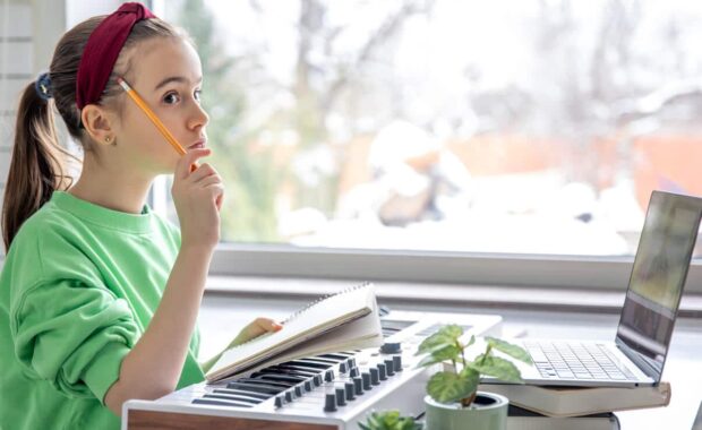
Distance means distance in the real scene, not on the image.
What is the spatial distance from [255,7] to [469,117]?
0.54m

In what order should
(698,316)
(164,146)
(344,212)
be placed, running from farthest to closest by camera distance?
(344,212) → (698,316) → (164,146)

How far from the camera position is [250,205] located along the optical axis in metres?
2.36

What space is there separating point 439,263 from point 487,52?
0.46 metres

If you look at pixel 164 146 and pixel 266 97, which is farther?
pixel 266 97

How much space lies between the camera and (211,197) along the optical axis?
128cm

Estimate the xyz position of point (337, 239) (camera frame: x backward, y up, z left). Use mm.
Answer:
(-2324, -54, 29)

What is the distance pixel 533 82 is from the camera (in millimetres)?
2178

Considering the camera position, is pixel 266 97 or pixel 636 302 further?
pixel 266 97

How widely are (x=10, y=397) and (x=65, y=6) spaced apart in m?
1.09

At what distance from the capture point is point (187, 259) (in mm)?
1266

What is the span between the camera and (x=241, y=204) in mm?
2365

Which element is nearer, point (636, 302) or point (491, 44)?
point (636, 302)

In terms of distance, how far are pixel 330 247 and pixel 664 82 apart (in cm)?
79

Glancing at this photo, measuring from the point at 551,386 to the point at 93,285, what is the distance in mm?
557

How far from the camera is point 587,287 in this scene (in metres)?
2.16

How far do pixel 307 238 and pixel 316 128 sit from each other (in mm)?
248

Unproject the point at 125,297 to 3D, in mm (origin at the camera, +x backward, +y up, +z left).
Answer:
(-1370, -108, 297)

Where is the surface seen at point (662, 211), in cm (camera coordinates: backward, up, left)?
(-138, 1, -41)

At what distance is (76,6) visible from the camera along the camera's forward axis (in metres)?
2.24

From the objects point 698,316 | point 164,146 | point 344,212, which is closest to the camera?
point 164,146

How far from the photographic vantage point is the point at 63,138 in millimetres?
2178

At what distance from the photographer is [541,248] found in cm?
222
